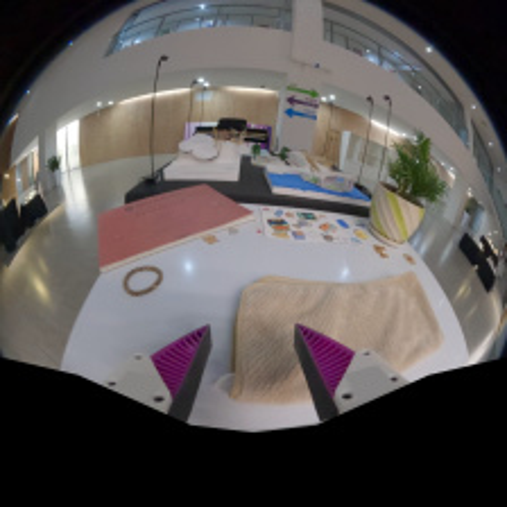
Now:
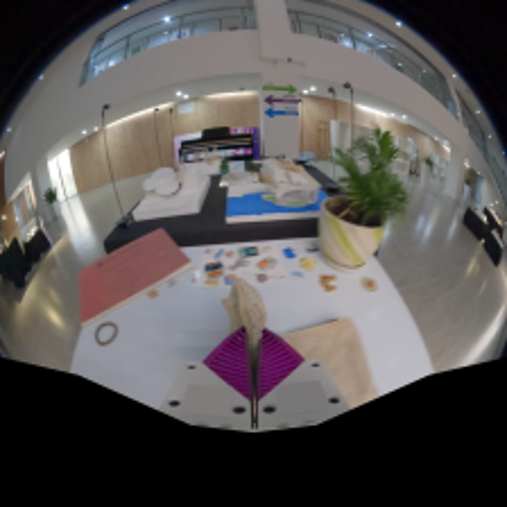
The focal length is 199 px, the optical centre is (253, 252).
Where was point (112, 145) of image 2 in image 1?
[122, 122]
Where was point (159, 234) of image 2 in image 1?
[204, 188]
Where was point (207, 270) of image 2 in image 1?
[271, 224]
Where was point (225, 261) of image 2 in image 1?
[287, 219]
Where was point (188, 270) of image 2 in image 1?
[251, 221]
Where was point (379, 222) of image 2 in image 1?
[422, 206]
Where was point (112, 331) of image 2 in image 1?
[154, 277]
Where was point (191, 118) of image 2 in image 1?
[206, 107]
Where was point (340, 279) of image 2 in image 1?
[388, 250]
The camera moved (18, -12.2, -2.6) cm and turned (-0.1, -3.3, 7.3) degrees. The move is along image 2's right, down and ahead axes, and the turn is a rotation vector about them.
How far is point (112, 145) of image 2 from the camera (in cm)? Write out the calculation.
Same point in image 1: (122, 122)
Lens distortion: too large to triangulate
Estimated depth ~ 401.1 cm
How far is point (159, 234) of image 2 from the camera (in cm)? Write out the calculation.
Same point in image 1: (204, 188)
Lens distortion: too large to triangulate
Estimated depth ~ 63.3 cm
